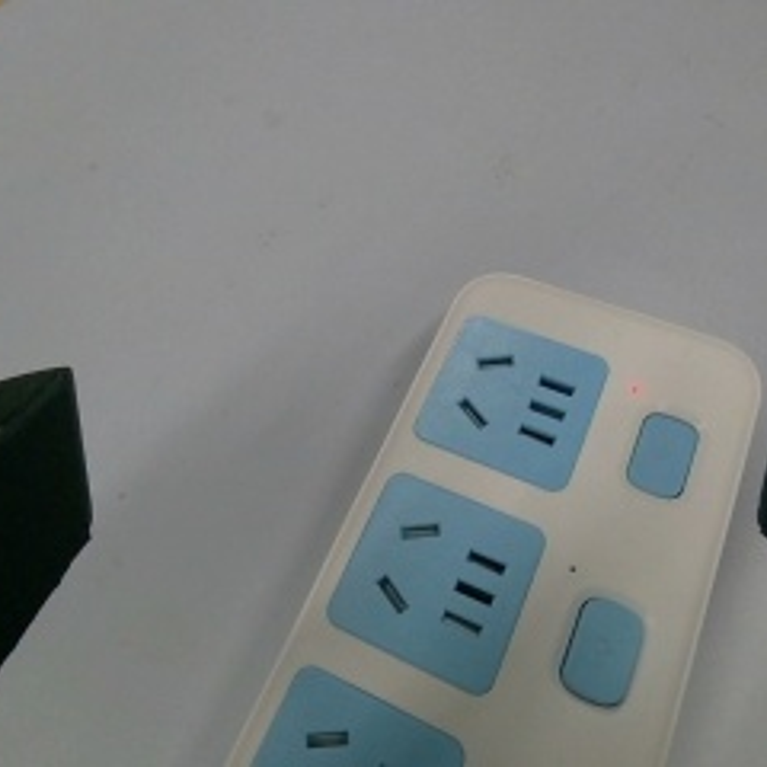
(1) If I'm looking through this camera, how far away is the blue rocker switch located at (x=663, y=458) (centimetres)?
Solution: 14.3
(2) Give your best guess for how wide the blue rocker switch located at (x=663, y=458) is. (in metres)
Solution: 0.012
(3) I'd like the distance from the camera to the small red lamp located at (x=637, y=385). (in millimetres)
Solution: 151
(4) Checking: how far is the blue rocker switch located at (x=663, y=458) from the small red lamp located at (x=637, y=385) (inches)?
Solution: 0.7
